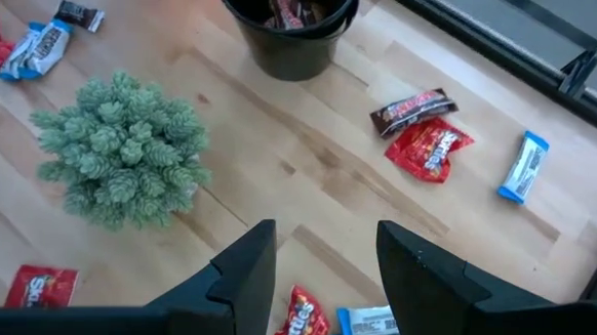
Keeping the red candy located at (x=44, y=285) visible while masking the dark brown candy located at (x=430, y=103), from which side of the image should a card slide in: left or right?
right
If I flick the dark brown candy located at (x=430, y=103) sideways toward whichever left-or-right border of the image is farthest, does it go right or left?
left
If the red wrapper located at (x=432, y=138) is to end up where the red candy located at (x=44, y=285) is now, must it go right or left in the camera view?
left
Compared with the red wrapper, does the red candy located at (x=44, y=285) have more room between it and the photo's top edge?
yes
